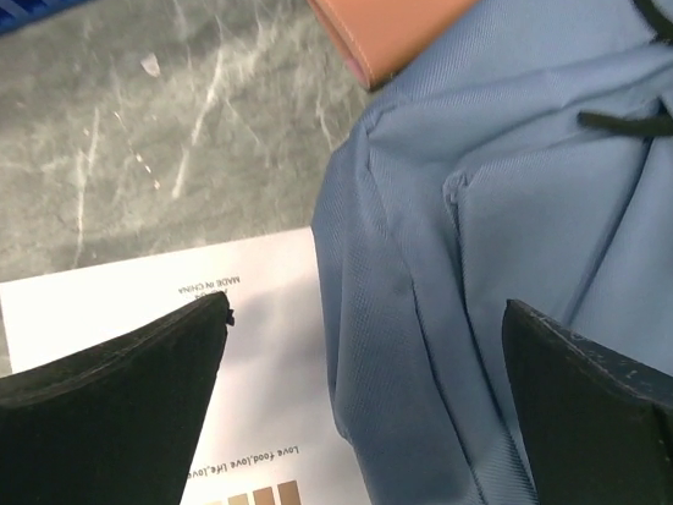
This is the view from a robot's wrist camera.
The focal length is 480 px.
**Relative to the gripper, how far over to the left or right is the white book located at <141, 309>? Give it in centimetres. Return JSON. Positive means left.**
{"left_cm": 9.2}

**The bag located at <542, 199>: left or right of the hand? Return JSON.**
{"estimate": "right"}

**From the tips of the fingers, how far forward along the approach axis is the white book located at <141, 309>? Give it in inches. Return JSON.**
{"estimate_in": 0.8}

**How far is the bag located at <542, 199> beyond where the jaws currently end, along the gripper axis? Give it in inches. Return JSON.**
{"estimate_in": 2.2}

